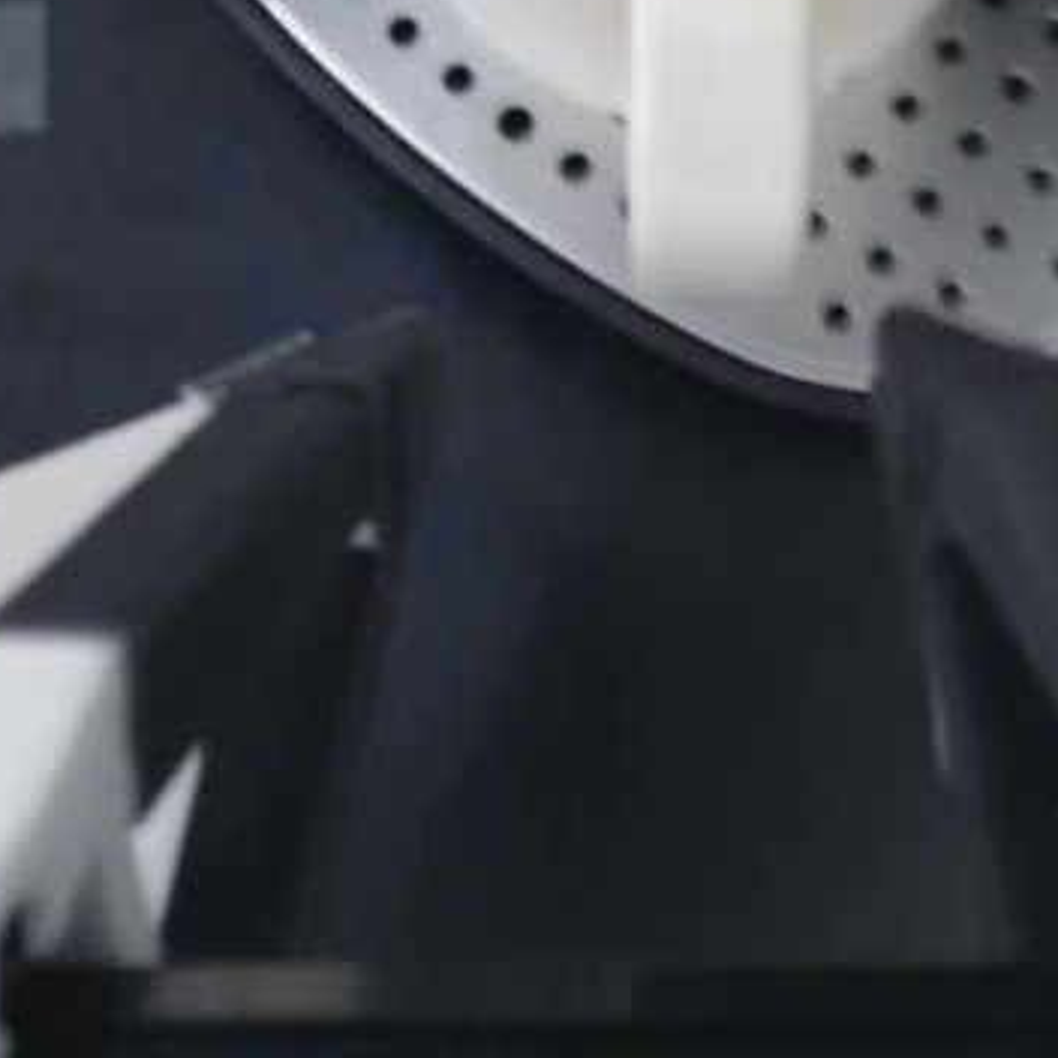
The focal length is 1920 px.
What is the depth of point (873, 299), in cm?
22.9
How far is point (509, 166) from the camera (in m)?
0.23
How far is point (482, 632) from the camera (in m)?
0.26
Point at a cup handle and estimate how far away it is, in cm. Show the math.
Location: (722, 49)
Edges: (629, 136), (810, 136)
Size in the image = 810 − 629 = 181 px
Actual size ≈ 1.5 cm
Depth = focal length × actual size / size in the image = 1920 × 1.5 / 181 = 15.9 cm
